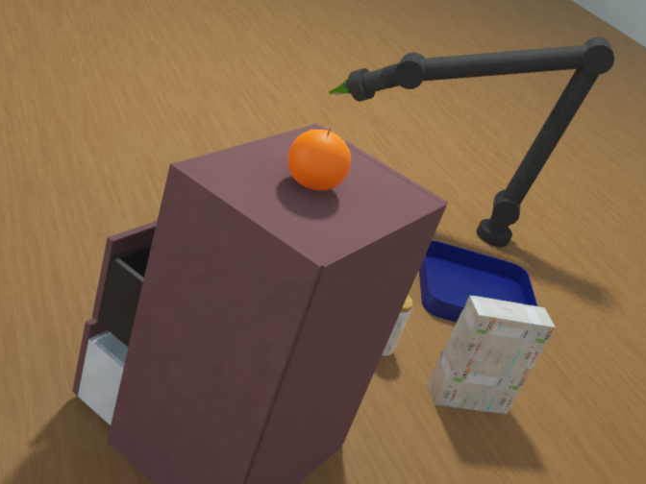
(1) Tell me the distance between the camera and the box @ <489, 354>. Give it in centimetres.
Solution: 158
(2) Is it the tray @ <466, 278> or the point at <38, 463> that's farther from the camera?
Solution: tray @ <466, 278>
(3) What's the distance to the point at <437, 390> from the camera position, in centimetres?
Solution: 163
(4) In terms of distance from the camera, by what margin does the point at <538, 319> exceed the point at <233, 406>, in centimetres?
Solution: 45
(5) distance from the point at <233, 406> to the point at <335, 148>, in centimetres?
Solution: 37
